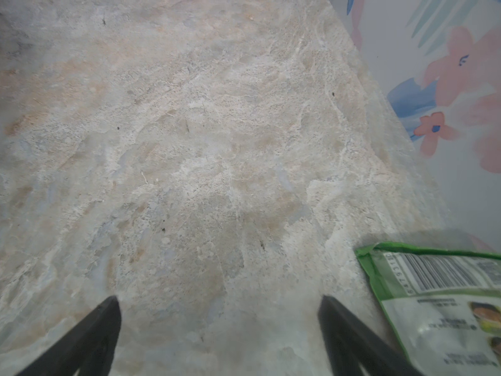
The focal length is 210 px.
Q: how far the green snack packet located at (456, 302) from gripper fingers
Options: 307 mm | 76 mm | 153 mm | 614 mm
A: 153 mm
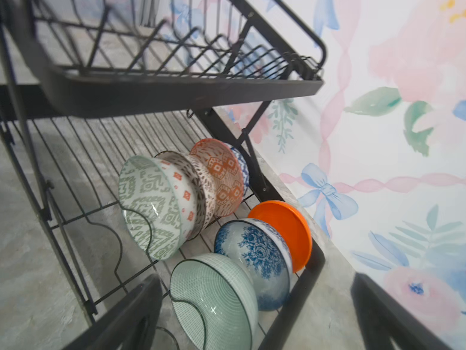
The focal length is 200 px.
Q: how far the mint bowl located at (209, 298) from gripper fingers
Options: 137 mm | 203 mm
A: 203 mm
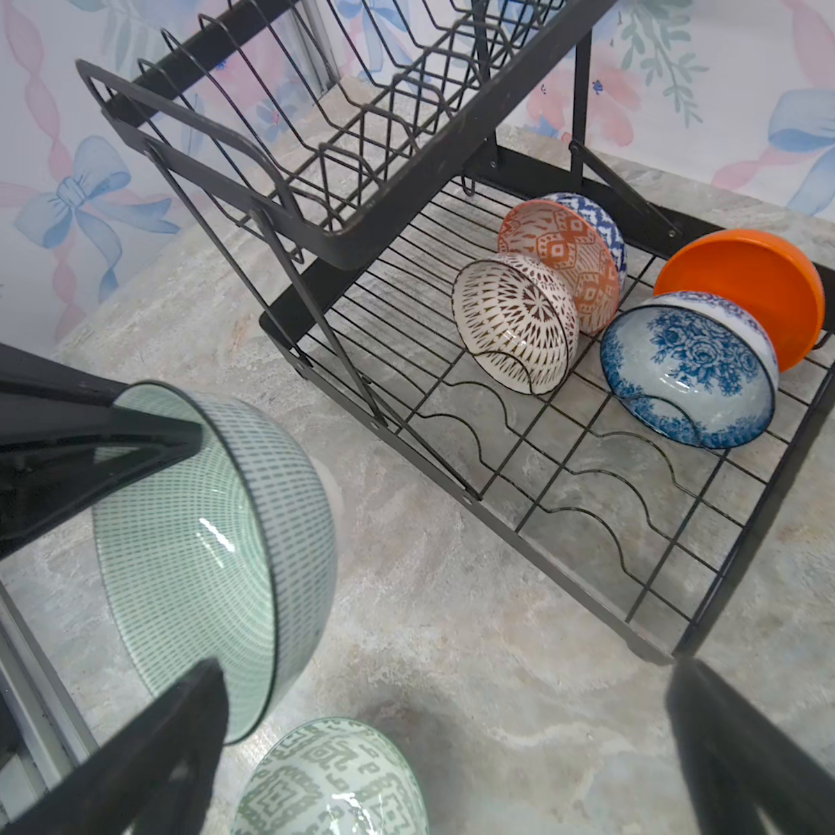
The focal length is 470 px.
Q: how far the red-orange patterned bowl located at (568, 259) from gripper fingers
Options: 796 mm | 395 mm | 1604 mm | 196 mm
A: 395 mm
